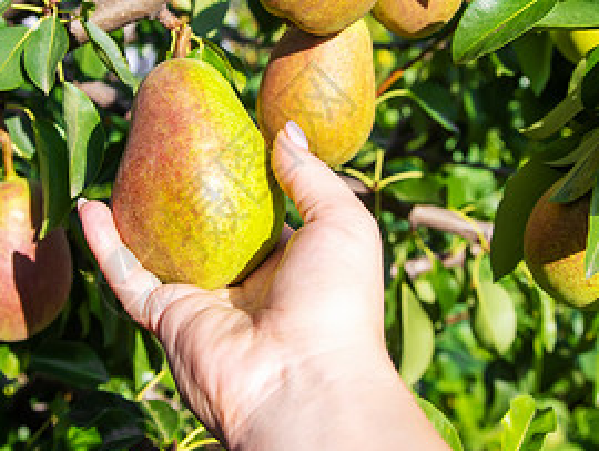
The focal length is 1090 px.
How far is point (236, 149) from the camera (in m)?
0.500
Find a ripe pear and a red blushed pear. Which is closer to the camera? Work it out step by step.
Ripe pear: pixel (196, 181), depth ≈ 48.3 cm
Red blushed pear: pixel (12, 263), depth ≈ 60.4 cm
Comparison: 48.3 < 60.4
Closer to the camera: ripe pear
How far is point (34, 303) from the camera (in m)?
0.606
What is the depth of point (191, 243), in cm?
48.4
